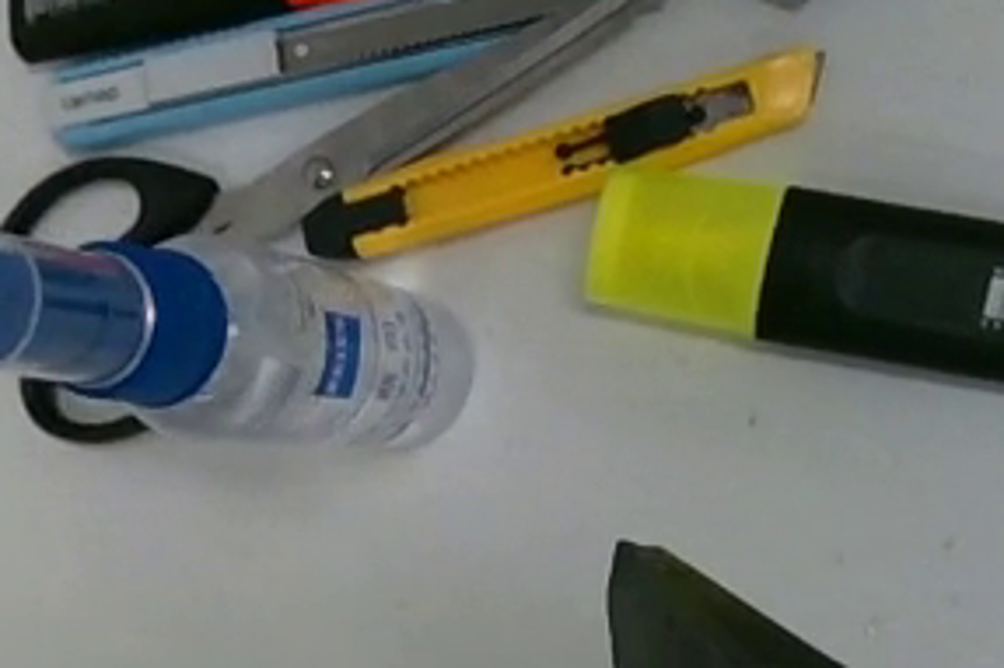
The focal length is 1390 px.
Q: Someone told to hand over the left one of the yellow cutter at (453, 194) and the yellow cap at (680, 239), as seen in this photo, gives the yellow cutter at (453, 194). Was that wrong?
A: no
Q: If this photo were mirrored left-to-right, would the yellow cutter at (453, 194) then appear to the right of the yellow cap at (680, 239)?
A: yes
